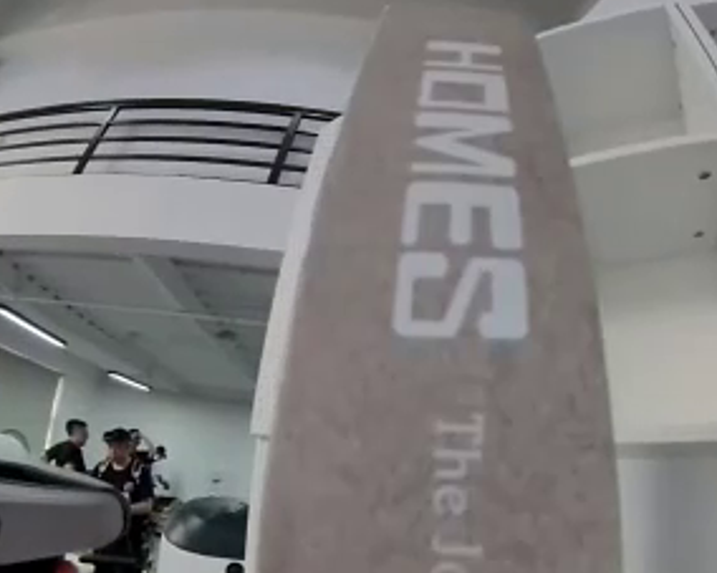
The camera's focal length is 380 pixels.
The spot at (140, 142) lies at roughly 289 centimetres from the camera.
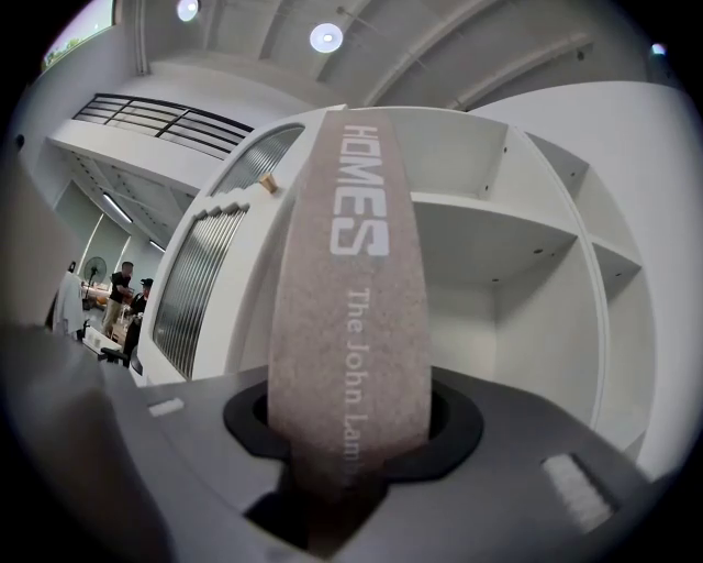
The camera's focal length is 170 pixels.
The spot at (468, 177) lies at roughly 37 centimetres from the camera.
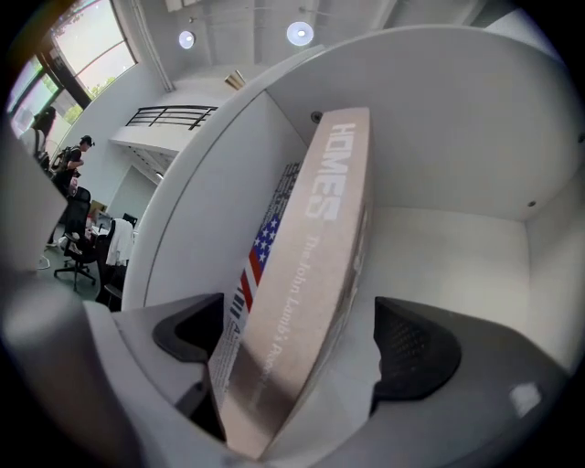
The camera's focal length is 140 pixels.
The spot at (251, 227) lies at roughly 12 centimetres from the camera.
